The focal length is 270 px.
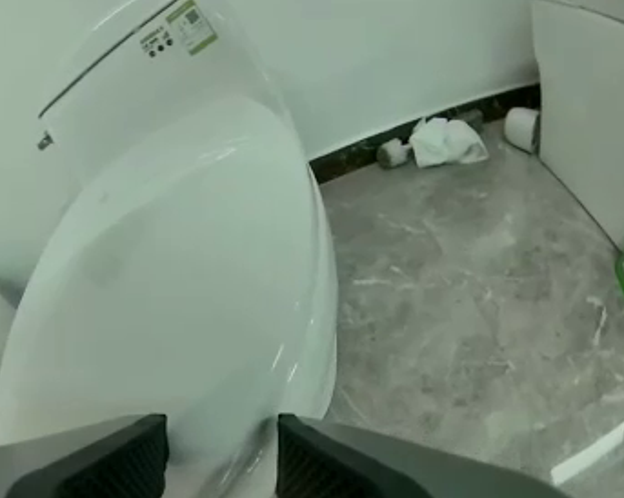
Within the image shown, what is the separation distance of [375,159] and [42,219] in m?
1.169

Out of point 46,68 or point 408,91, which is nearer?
point 46,68

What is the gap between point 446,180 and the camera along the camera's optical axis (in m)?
0.772

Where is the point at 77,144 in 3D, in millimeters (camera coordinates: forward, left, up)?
(347, 383, 199)

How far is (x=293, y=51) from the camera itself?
637 mm

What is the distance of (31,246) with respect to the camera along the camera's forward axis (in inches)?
28.14

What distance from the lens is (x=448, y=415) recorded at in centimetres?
41.8

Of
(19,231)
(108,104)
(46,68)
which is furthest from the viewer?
(19,231)

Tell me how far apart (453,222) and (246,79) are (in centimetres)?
55.2

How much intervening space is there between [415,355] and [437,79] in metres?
0.752

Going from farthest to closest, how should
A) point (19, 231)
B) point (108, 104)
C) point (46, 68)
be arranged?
point (19, 231)
point (46, 68)
point (108, 104)

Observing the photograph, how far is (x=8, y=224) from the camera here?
2.028 feet

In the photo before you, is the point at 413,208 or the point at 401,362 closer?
the point at 401,362

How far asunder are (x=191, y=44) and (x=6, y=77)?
62.4cm

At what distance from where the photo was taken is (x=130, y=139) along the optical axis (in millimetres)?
375

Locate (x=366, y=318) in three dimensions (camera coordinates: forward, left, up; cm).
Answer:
(57.4, -11.5, -14.0)

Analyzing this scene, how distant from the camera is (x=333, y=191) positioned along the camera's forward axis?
2.862ft

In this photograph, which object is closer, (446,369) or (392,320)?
(446,369)

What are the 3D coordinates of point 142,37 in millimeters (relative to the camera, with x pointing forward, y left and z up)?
(308, 220, 329)

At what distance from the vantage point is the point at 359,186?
85.5 cm

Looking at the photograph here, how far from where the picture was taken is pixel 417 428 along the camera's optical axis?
0.415 m

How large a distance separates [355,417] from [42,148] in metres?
0.743

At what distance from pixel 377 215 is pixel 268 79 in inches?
18.41
